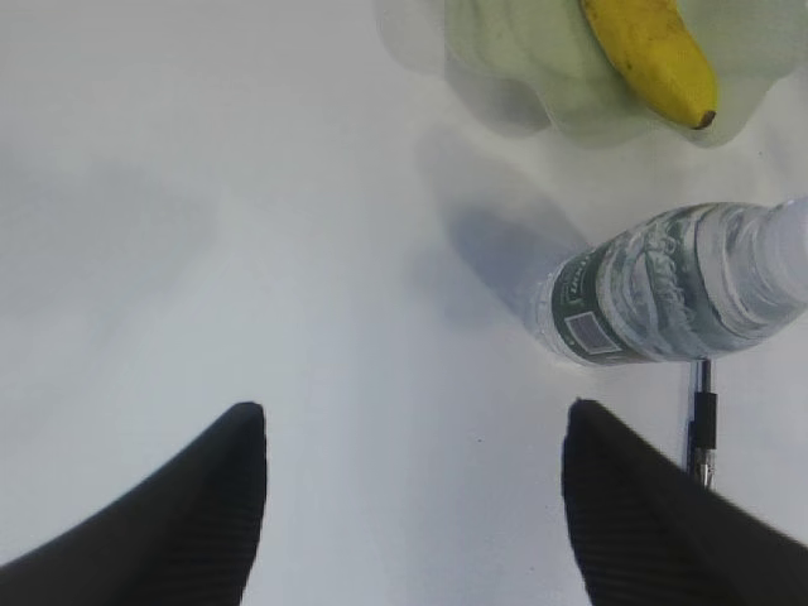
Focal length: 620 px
Someone ordered these by distance from the lens, farthest first: the banana, then the bottle at [700, 283]. Is that correct or wrong?
Correct.
Using a heat-style depth colormap where near is light and far is dark, would the bottle at [700, 283] or the banana be the lighter patch? Answer the banana or the bottle at [700, 283].
The bottle.
If objects were handed over in order from the top of the image to the bottom, which of the banana or the bottle at [700, 283] would be handed over first?
The banana.
With image rows numbered from the top starting at zero, is the row number of the bottle at [700, 283] smaller than that of the banana?
No.
If the image were rotated a full 360 degrees, which side would the banana be on, left or right?
Right.
